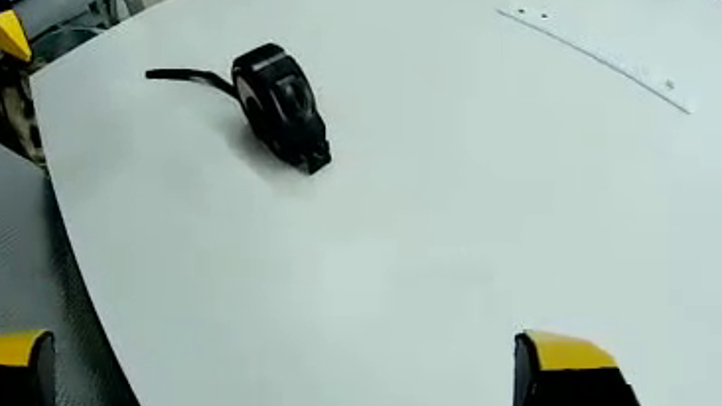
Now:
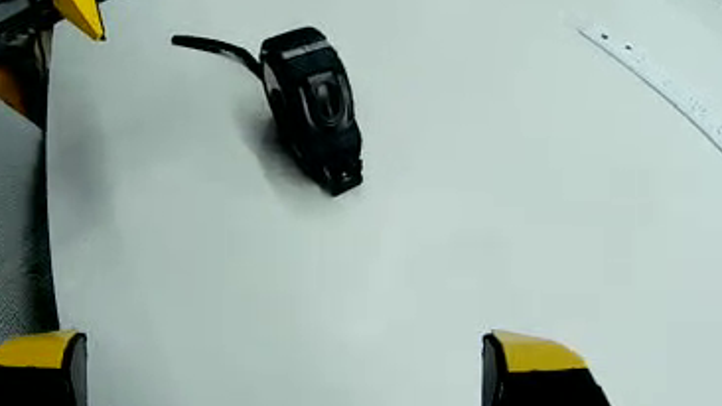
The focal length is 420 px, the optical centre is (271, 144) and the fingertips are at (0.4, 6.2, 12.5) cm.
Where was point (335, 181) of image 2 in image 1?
[310, 162]
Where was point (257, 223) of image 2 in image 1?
[251, 207]
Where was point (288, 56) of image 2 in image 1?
[258, 68]
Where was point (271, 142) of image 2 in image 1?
[248, 143]
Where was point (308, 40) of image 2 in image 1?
[270, 53]
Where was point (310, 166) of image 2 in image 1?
[287, 154]
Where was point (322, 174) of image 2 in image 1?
[298, 158]
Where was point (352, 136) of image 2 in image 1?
[317, 124]
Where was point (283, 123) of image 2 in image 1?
[258, 125]
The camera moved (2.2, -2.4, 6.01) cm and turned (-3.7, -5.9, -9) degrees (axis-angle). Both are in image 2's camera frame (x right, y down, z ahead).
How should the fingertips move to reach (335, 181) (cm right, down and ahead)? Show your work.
In image 1: (310, 162)
Lens distortion: small
Without the rotation = (310, 162) rotated by (3.7, 5.9, 9) degrees = (353, 144)
Parallax in y = 144 − 181 = -37 px
Pixels from centre = 144 − 144 = 0 px
Depth = (focal length × move down − pixels from centre × move ahead) / parallax = (420 × (-2.4) − 0 × 6.01) / (-37) = (-1008 − 0) / (-37) = -1008 / (-37) = 27.2 cm
Right of the camera = (x − centre x) × depth / focal length = (335 − 271) × 27.2 / 420 = 4.1 cm
Down from the camera = (y − centre y) × depth / focal length = (181 − 144) × 27.2 / 420 = 2.4 cm
From the fingertips = (right, down, depth) − fingertips = (4.1, 2.4, 27.2) − (0.4, 6.2, 12.5) = (3.7, -3.8, 14.7) cm
Between the fingers? no
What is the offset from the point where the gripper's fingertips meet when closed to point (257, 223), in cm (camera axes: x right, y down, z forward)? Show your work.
In image 1: (251, 207)
Lens distortion: small
Without the rotation = (251, 207) rotated by (3.7, 5.9, 9) degrees = (287, 179)
Parallax in y = 179 − 223 = -44 px
Pixels from centre = 179 − 144 = 35 px
Depth = (focal length × move down − pixels from centre × move ahead) / parallax = (420 × (-2.4) − 35 × 6.01) / (-44) = (-1008 − 210.35) / (-44) = -1218.35 / (-44) = 27.7 cm
Right of the camera = (x − centre x) × depth / focal length = (257 − 271) × 27.7 / 420 = -0.9 cm
Down from the camera = (y − centre y) × depth / focal length = (223 − 144) × 27.7 / 420 = 5.2 cm
From the fingertips = (right, down, depth) − fingertips = (-0.9, 5.2, 27.7) − (0.4, 6.2, 12.5) = (-1.3, -1.0, 15.2) cm
Between the fingers? no
